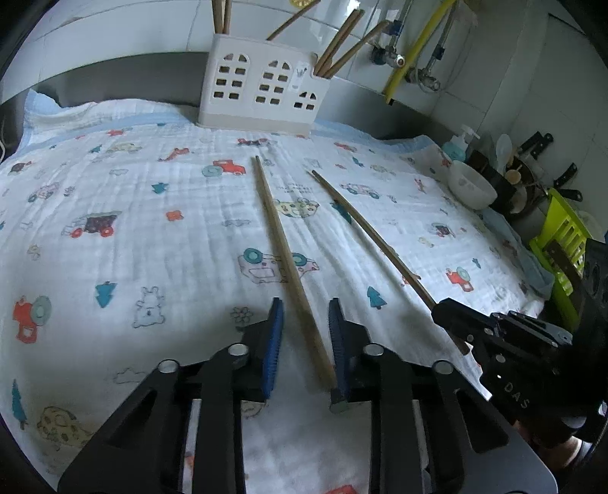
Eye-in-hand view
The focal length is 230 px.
direct distance the surface at (306, 61)–the holder at pixel (262, 95) = 8.1 cm
the holder at pixel (262, 95) depth (from camera) = 28.0 cm
depth reading for the surface at (311, 173) = 26.6 cm
farther of the surface at (287, 178) and the surface at (138, 241) = The surface at (287, 178)
the surface at (306, 61) vs the surface at (279, 443) depth delta = 17.5 cm
camera range to the surface at (382, 306) = 16.0 cm
the surface at (174, 94) depth = 28.9 cm
direct distance the surface at (382, 306)–the surface at (174, 94) = 43.2 cm
